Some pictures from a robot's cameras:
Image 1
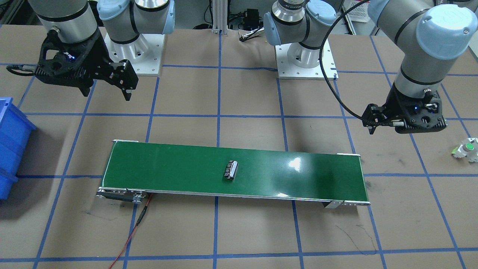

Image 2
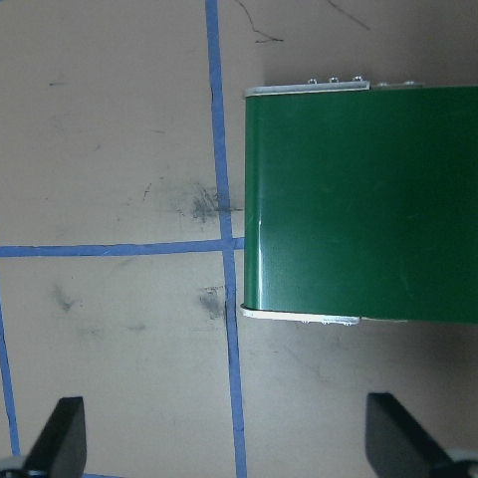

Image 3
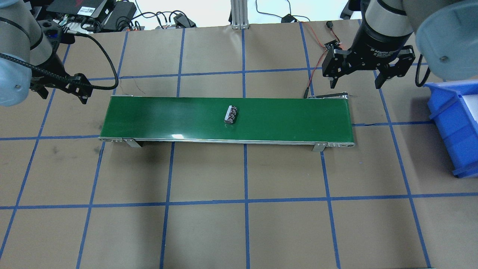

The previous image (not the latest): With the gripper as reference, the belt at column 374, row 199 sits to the right.
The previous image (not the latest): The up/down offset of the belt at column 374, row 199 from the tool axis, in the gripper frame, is 6.9 centimetres up.
